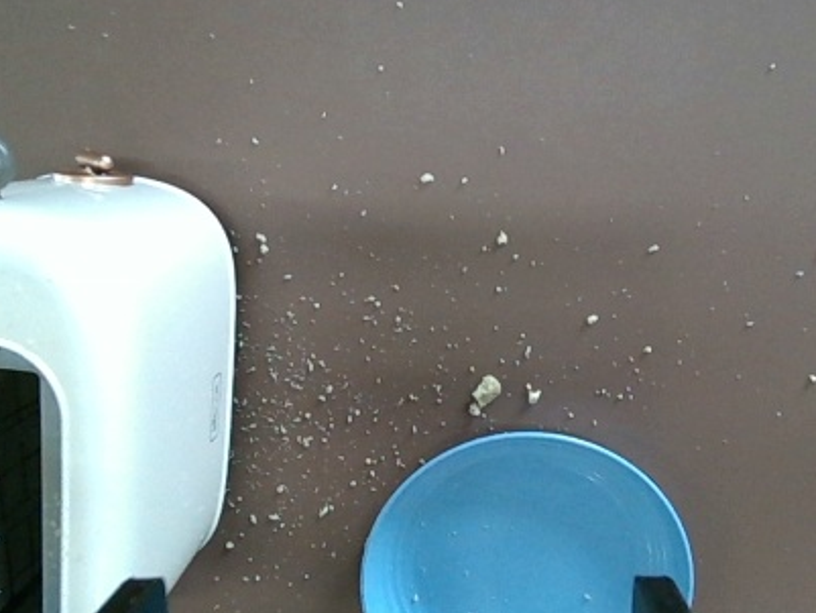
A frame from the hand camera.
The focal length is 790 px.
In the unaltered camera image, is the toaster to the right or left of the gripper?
left

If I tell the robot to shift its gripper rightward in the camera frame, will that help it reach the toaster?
no

